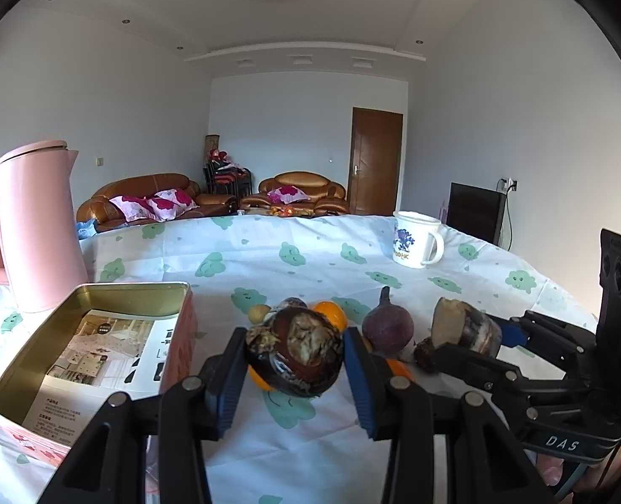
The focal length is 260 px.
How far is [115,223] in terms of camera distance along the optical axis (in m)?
1.773

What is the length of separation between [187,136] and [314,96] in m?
2.257

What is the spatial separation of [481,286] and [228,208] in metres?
3.399

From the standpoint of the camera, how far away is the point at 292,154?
13.915 ft

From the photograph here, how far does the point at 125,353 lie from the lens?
0.607ft

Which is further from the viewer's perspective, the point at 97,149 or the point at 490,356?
the point at 97,149

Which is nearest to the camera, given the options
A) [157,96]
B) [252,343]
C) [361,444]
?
[252,343]

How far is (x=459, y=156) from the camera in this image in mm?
2204

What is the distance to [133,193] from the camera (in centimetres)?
229.5

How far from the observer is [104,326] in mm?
210

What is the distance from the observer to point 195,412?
0.204 feet

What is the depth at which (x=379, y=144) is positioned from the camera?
410.9 centimetres

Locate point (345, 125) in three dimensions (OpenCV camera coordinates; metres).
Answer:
(0.617, -2.181, 4.050)

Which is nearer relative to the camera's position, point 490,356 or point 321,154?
point 490,356

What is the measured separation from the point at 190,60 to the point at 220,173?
2.097m

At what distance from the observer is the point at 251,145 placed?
424.7 centimetres

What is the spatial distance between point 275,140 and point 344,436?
181.01 inches

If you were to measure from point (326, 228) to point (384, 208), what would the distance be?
4.171 m

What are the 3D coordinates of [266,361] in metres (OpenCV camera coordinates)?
(-0.018, 0.045, 0.097)

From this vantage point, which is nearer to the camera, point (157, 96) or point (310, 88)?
point (157, 96)

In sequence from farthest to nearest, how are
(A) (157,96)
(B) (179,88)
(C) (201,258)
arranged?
(B) (179,88) → (A) (157,96) → (C) (201,258)

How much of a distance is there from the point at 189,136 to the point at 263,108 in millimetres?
1387

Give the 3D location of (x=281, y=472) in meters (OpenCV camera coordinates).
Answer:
(-0.016, 0.132, 0.112)
